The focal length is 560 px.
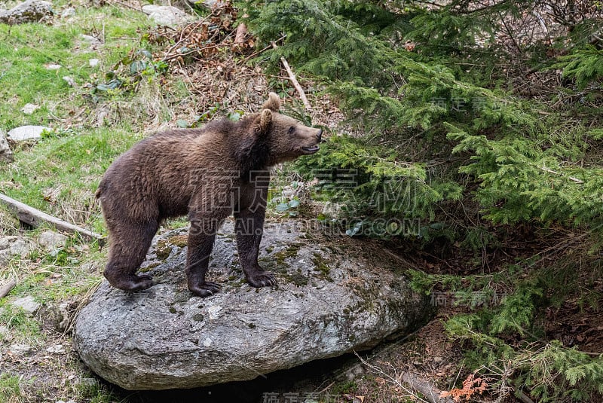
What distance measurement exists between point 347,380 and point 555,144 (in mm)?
3193

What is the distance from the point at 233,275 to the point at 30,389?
2.44 metres

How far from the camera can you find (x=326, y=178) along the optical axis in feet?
20.0

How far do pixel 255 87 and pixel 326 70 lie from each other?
187 inches

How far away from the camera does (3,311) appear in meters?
6.66

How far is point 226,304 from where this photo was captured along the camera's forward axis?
18.5 ft

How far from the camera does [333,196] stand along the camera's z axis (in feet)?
21.1

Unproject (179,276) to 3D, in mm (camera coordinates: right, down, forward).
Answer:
(-1336, 819, 6098)

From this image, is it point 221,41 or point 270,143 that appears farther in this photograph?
point 221,41

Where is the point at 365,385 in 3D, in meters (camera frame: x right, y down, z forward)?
(0.68, 1.95, 5.89)

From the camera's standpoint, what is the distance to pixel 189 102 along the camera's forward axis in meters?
10.2

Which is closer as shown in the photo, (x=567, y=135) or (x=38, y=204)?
(x=567, y=135)

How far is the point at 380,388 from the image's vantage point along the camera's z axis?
5.82 m

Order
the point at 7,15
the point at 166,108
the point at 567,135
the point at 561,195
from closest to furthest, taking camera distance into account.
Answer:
the point at 561,195 < the point at 567,135 < the point at 166,108 < the point at 7,15

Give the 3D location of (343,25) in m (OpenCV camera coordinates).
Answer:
(0.45, -1.89, 5.94)

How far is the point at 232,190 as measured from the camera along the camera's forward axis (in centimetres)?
559

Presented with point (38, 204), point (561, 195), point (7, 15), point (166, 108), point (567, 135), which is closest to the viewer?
point (561, 195)

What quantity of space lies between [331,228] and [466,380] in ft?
8.65

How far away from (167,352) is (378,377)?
87.5 inches

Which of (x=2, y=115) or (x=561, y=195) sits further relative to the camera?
(x=2, y=115)

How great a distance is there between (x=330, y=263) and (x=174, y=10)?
8.65m

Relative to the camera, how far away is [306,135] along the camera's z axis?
18.6ft

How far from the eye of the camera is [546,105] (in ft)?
18.7
